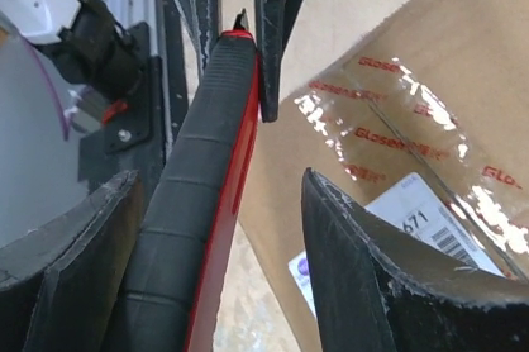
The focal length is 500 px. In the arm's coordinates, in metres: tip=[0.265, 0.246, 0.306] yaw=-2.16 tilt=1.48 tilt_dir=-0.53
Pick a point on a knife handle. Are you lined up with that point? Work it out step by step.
Knife handle: at (194, 229)
Spot straight below the gripper: (223, 181)
Error right in the picture ≈ 0.010 m, ignoring height (the point only appears left of the landing spot because of the viewpoint)
Error up in the picture ≈ -0.027 m
Picture right, in the arm's axes = (cos(yaw), sin(yaw)) = (cos(-2.16), sin(-2.16)) = (-0.556, -0.831)
Picture up, in the arm's axes = (-sin(yaw), cos(yaw)) = (0.831, -0.556)
Move = error right × picture right + error up × picture up = 0.010 × (-0.556, -0.831) + (-0.027) × (0.831, -0.556) = (-0.028, 0.007) m
Goal = tip + move = (0.265, 0.246) + (-0.028, 0.007) = (0.237, 0.253) m
Distance to move = √((-0.028)² + 0.007²) = 0.029 m
Lined up (within 0.02 m)? 0.029 ≥ 0.02, so no
